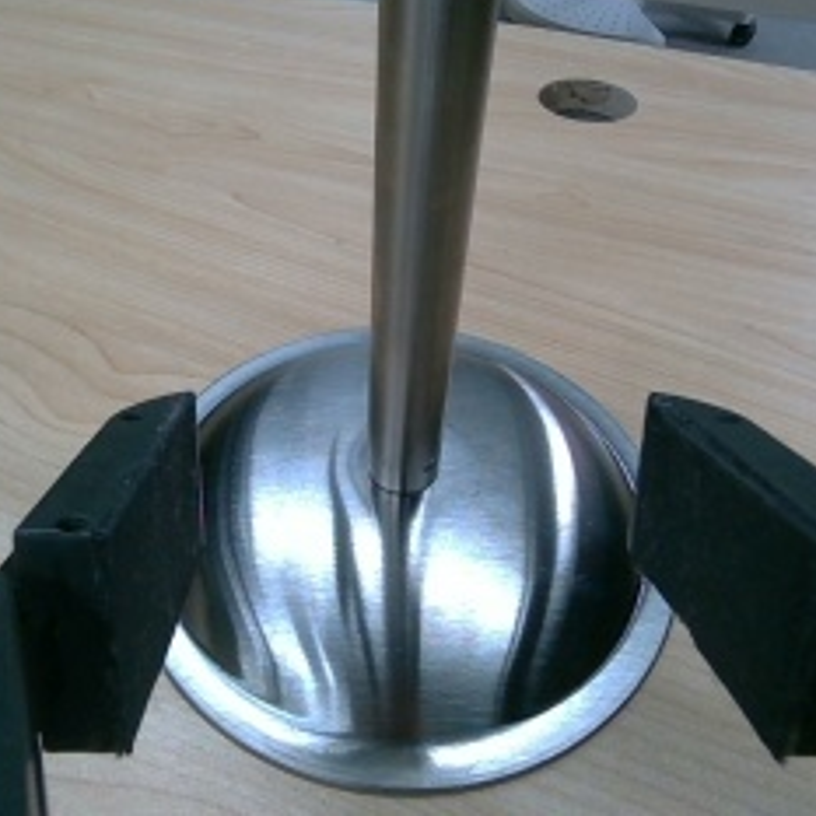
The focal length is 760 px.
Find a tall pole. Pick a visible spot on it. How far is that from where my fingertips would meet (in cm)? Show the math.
Where the fingertips would meet: pixel (411, 454), depth ≈ 11.2 cm
Tall pole: pixel (429, 145), depth ≈ 12.6 cm
Ahead = object depth - fingertip depth = 12.6 - 11.2 = 1.4 cm
Right of the fingertips ≈ 0.4 cm
Down from the fingertips ≈ -5.0 cm
Distance = sqrt(ahead^2 + right^2 + down^2) = sqrt(1.4^2 + 0.4^2 + (-5.0)^2) = 5.2 cm
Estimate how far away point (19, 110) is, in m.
0.383
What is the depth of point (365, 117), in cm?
37.3
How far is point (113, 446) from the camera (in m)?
0.085
